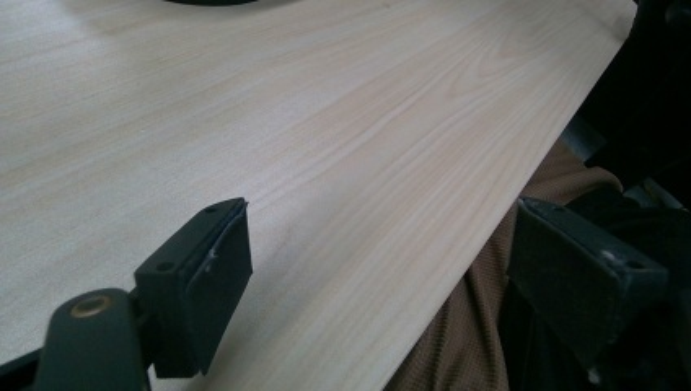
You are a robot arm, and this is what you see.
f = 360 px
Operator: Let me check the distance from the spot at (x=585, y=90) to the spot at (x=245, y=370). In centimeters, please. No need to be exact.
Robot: Around 33 cm, point to point.
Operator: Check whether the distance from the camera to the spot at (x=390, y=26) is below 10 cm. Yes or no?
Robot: No
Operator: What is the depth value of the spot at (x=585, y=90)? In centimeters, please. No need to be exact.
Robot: Approximately 29 cm.
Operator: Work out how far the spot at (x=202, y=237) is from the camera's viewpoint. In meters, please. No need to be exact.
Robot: Roughly 0.08 m.
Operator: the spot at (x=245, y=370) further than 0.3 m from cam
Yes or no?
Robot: No
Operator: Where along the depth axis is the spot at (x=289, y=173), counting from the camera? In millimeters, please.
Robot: The spot at (x=289, y=173) sits about 160 mm away.
